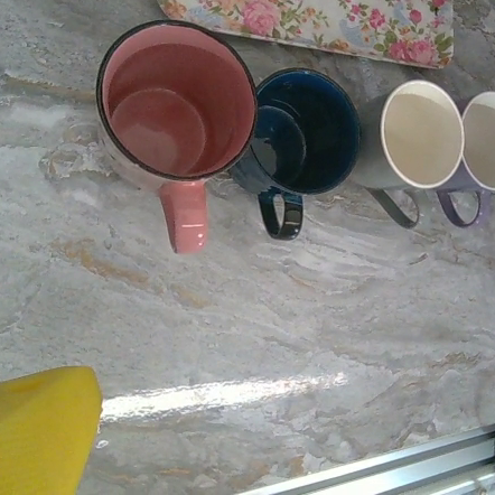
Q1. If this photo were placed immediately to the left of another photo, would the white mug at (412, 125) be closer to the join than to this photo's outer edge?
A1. Yes

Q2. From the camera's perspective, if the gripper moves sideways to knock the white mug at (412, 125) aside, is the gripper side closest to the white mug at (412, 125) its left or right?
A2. Right

